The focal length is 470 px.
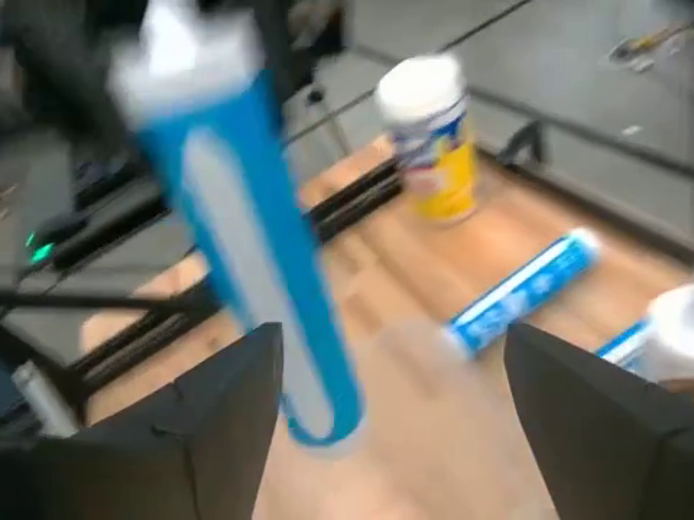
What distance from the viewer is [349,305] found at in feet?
2.144

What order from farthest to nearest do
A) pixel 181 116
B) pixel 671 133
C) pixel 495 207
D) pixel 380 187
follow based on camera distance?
1. pixel 671 133
2. pixel 380 187
3. pixel 495 207
4. pixel 181 116

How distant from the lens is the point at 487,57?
2.730m

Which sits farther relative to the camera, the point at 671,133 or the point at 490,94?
the point at 490,94

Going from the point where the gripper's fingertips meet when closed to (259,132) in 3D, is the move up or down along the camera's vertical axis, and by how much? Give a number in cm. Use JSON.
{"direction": "up", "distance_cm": 6.3}

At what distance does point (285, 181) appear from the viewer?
176 mm

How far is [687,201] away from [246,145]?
1.850 meters

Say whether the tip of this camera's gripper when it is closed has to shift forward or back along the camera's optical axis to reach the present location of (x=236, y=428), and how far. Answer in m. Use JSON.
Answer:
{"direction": "back", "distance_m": 0.036}

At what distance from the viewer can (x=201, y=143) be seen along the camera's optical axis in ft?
0.512

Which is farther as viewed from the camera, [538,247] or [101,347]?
[101,347]

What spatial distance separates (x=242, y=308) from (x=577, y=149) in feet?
6.800

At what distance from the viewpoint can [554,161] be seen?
1934mm

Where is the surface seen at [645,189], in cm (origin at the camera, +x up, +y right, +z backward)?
(25.3, 107.8, -166.4)

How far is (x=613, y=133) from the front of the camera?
1924mm

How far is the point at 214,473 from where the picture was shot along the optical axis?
6.5cm

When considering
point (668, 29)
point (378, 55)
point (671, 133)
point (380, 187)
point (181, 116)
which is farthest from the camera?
point (378, 55)

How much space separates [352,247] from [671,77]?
2.099 m

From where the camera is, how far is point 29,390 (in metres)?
0.630

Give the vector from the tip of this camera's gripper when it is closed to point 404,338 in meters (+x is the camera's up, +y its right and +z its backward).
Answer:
(-0.079, 0.059, -0.474)

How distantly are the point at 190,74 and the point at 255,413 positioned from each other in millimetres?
110

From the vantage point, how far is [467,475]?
1.458 feet

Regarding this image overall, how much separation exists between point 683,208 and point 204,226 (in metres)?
1.829

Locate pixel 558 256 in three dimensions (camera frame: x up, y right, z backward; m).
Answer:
(0.004, 0.242, -0.531)

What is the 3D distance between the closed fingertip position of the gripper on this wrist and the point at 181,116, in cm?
10.1

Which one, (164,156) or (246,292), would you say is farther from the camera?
(246,292)

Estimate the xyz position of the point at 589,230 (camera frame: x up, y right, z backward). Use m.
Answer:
(0.038, 0.314, -0.599)

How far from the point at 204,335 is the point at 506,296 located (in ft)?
1.453
